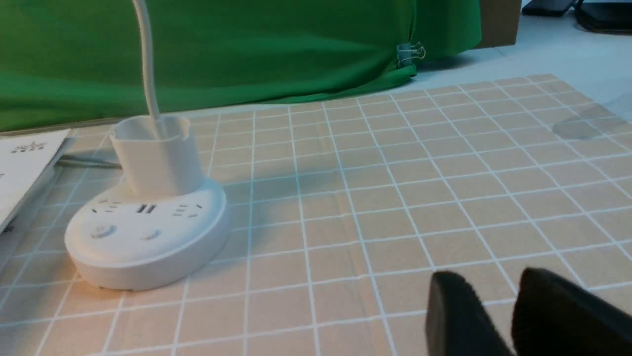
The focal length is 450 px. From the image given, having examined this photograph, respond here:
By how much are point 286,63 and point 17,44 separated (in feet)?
1.096

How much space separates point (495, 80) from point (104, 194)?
51.3 cm

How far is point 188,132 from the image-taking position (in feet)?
1.243

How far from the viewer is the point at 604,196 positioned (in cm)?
40.0

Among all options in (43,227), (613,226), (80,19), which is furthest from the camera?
(80,19)

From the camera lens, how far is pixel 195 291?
0.341 m

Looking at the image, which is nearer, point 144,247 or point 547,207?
point 144,247

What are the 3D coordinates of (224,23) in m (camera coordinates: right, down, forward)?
(-0.129, -0.209, 0.576)

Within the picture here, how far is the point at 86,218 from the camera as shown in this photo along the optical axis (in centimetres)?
37.6

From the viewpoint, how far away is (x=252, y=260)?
1.196 ft

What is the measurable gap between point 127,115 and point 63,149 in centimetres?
14.8

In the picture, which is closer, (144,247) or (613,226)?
(144,247)

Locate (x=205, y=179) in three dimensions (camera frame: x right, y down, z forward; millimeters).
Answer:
(-111, -6, 415)

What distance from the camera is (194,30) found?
0.577 metres

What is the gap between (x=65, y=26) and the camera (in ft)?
1.816

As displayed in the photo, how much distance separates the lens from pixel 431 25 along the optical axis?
0.622 m

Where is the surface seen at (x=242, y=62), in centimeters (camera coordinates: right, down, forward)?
(-11.1, -16.6, 60.1)

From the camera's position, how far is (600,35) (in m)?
0.748

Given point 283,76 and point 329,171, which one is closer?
point 329,171

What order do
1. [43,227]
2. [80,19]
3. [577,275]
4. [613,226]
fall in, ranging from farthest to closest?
[80,19], [43,227], [613,226], [577,275]

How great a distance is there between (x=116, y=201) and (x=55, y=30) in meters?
0.301

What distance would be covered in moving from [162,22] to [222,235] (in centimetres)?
33.4

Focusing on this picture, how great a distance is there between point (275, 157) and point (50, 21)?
33.2cm
